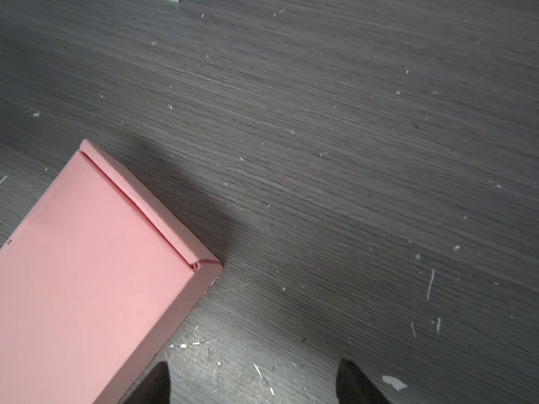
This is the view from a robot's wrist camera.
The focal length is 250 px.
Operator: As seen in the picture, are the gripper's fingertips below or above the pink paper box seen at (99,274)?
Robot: below
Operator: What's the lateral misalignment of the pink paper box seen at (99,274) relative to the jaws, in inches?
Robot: 3.3 in to the left
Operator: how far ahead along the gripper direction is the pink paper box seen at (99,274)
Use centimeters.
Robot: about 5.3 cm
